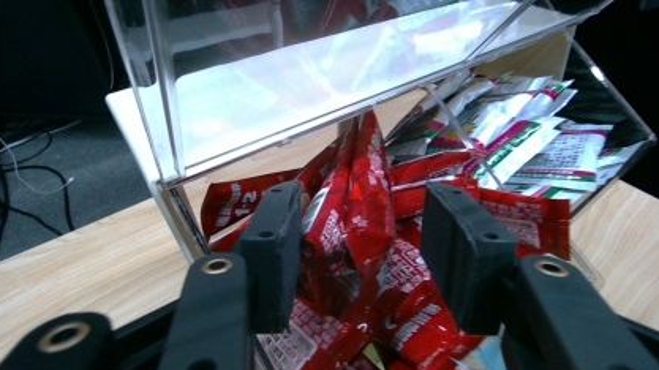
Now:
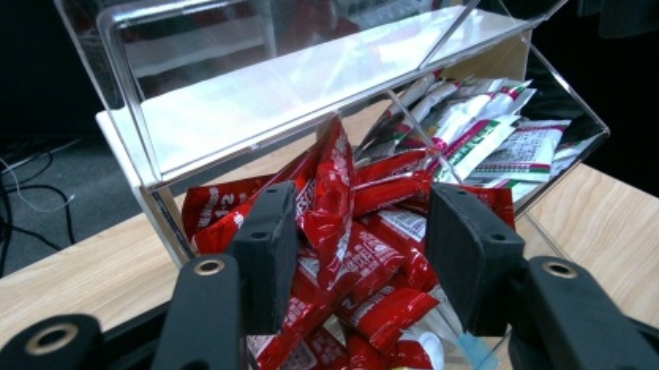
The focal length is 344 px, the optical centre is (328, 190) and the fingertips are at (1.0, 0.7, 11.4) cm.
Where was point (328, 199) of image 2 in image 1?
[366, 201]
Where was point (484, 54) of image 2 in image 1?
[524, 50]
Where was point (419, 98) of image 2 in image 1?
[451, 95]
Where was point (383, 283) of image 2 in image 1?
[427, 301]
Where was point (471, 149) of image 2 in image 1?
[510, 152]
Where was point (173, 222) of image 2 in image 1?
[191, 221]
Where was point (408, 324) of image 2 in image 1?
[462, 354]
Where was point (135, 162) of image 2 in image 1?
[157, 153]
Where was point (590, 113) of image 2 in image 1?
[634, 117]
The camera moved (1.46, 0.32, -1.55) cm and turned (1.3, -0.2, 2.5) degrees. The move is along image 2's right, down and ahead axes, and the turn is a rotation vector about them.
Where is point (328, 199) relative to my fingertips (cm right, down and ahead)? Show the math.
In image 1: (366, 201)
Lens distortion: small
Without the rotation = (366, 201) rotated by (-1.3, 0.2, -2.5) degrees = (368, 207)
Parallax in x = 368 − 328 = 40 px
Pixels from centre = 368 − 328 = 40 px
Depth = (focal length × move right − pixels from centre × move ahead) ÷ parallax = (344 × 1.46 − 40 × (-1.55)) ÷ 40 = (502.24 − (-62)) ÷ 40 = 564.24 ÷ 40 = 14.1 cm
Right of the camera = (x − centre x) × depth ÷ focal length = (328 − 328) × 14.1 ÷ 344 = 0.0 cm
Down from the camera = (y − centre y) × depth ÷ focal length = (199 − 190) × 14.1 ÷ 344 = 0.4 cm
From the fingertips = (right, down, depth) − fingertips = (0.0, 0.4, 14.1) − (1.0, 0.7, 11.4) = (-1.0, -0.3, 2.7) cm
Is that point where the fingertips would close? no
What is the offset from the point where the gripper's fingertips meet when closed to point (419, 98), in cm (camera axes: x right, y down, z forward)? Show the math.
In image 1: (451, 95)
Lens distortion: small
Without the rotation = (451, 95) rotated by (-1.3, 0.2, -2.5) degrees = (448, 98)
Parallax in x = 448 − 419 = 29 px
Pixels from centre = 448 − 328 = 120 px
Depth = (focal length × move right − pixels from centre × move ahead) ÷ parallax = (344 × 1.46 − 120 × (-1.55)) ÷ 29 = (502.24 − (-186)) ÷ 29 = 688.24 ÷ 29 = 23.7 cm
Right of the camera = (x − centre x) × depth ÷ focal length = (419 − 328) × 23.7 ÷ 344 = 6.3 cm
Down from the camera = (y − centre y) × depth ÷ focal length = (98 − 190) × 23.7 ÷ 344 = -6.3 cm
From the fingertips = (right, down, depth) − fingertips = (6.3, -6.3, 23.7) − (1.0, 0.7, 11.4) = (5.3, -7.0, 12.3) cm
Is that point where the fingertips would close? no
